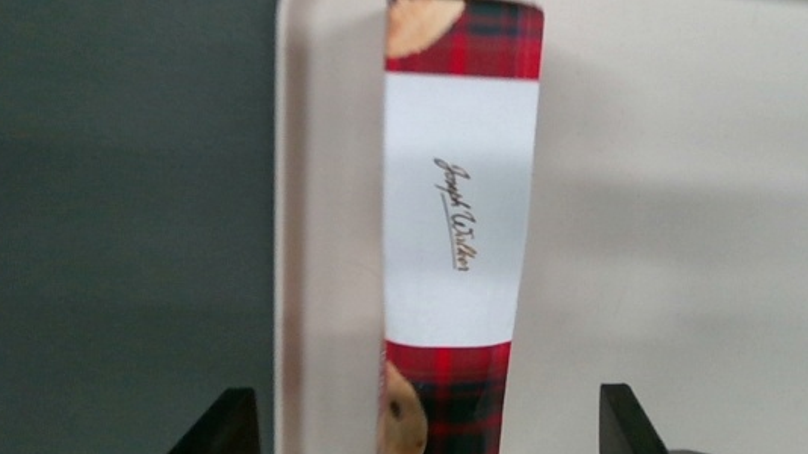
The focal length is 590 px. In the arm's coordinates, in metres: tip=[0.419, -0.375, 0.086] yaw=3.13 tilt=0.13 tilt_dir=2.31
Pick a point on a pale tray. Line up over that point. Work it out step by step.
Pale tray: pixel (734, 209)
Spot straight below the gripper: (423, 388)
Gap right in the image ~ 0.135 m
Gap up in the image ~ 0.024 m
Image right, in the arm's axes = (cos(yaw), sin(yaw)) = (cos(3.13), sin(3.13)) = (-1.000, 0.012)
Image up, in the arm's axes = (-sin(yaw), cos(yaw)) = (-0.012, -1.000)
Move = gap right * image right + gap up * image up = 0.135 * (-1.000, 0.012) + 0.024 * (-0.012, -1.000) = (-0.135, -0.022) m
New position = tip + move = (0.419, -0.375) + (-0.135, -0.022) = (0.284, -0.397) m
Distance to move = sqrt((-0.135)**2 + (-0.022)**2) = 0.137 m
Lined up to begin with (within 0.02 m)? 0.137 >= 0.02, so no
